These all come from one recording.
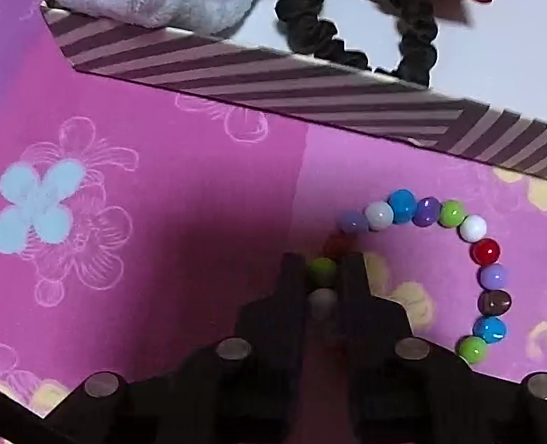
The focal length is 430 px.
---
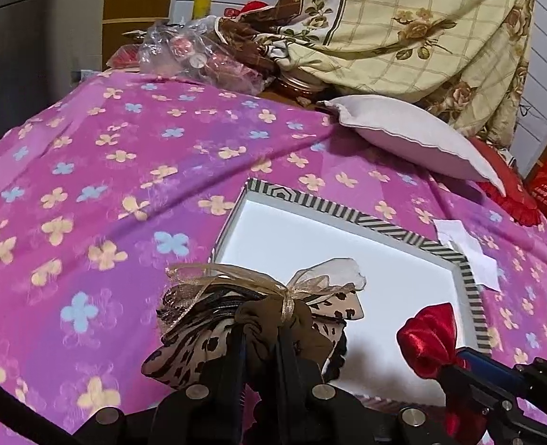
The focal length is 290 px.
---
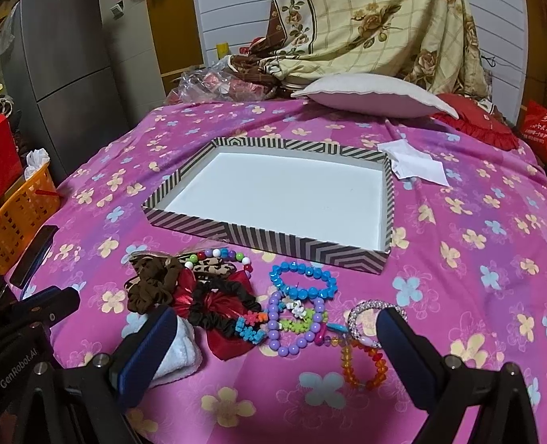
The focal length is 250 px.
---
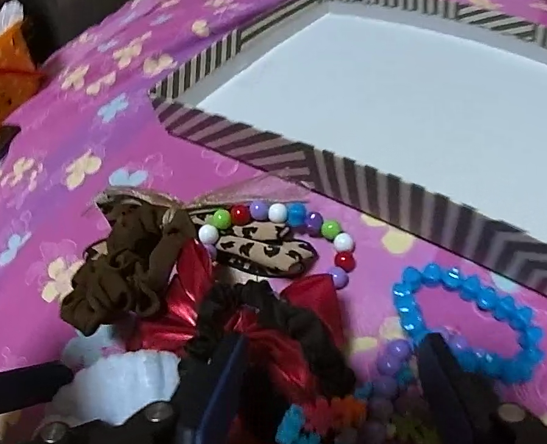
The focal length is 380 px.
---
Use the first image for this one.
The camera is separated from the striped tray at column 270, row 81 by 12.9 centimeters.
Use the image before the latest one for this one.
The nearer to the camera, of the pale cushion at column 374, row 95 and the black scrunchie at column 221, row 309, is the black scrunchie.
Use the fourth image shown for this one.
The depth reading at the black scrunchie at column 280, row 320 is 12.7 centimeters.
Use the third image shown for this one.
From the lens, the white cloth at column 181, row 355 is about 16.9 centimeters away.
